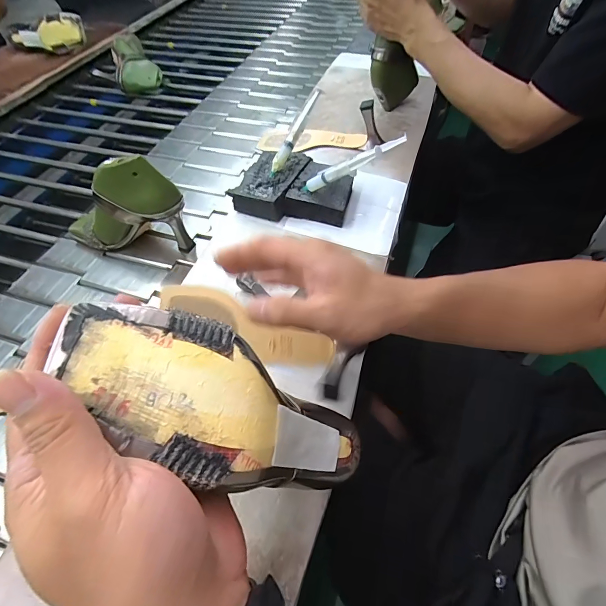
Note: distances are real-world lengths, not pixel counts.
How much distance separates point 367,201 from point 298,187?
108 mm

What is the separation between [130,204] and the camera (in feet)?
1.683

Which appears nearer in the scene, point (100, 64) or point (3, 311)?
point (3, 311)

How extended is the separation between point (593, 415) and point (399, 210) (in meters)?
0.366

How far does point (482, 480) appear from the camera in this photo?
0.399 metres

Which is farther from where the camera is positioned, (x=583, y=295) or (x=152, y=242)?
(x=152, y=242)

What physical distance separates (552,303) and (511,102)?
1.260 ft

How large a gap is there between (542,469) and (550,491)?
0.109 feet

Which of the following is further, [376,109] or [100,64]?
[100,64]

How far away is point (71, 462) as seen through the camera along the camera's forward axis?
136 mm

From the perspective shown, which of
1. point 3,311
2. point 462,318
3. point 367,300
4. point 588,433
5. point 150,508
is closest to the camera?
point 150,508

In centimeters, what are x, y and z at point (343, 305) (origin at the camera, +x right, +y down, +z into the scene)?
(3.0, 0.2, 25.8)

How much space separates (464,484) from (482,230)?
0.613 metres

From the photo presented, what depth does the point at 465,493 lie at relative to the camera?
1.292 ft

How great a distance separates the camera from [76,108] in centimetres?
95.8

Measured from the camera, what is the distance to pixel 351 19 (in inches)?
46.89

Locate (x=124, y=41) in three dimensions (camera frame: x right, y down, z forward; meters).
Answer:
(-0.474, -0.700, 1.006)

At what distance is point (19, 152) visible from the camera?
2.673 feet

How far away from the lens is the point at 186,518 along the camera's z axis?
5.49 inches

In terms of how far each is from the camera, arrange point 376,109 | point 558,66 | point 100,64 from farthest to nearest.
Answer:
1. point 100,64
2. point 376,109
3. point 558,66

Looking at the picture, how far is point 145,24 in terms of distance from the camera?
1289 millimetres

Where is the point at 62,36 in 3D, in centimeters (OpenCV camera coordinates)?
(-62.7, -69.9, 99.4)

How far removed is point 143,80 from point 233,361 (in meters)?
0.999
